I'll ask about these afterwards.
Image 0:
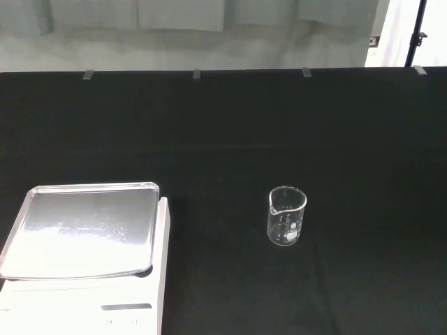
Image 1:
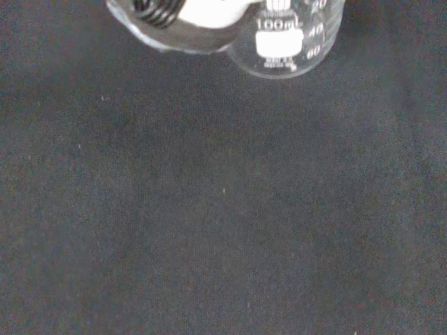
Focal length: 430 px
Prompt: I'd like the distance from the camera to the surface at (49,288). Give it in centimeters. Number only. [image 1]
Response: 15

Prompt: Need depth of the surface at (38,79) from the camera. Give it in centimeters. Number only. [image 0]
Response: 100

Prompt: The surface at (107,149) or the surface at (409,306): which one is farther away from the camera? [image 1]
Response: surface at (107,149)

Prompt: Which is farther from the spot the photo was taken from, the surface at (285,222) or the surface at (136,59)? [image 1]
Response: surface at (136,59)

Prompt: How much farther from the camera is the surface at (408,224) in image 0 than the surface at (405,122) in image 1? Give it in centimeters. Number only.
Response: 51

